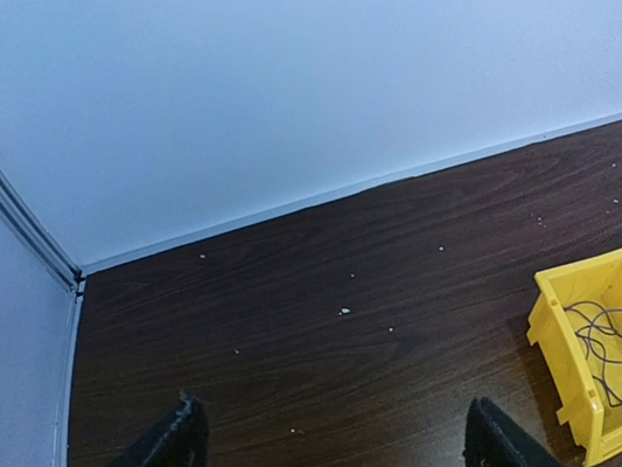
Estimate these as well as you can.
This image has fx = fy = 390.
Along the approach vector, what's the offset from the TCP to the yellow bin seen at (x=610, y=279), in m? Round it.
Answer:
Approx. 0.22 m.
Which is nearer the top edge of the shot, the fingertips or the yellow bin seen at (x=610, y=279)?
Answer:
The yellow bin seen at (x=610, y=279).
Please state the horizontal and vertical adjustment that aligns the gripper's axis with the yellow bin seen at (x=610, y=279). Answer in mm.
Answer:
Right by 291 mm and down by 112 mm.
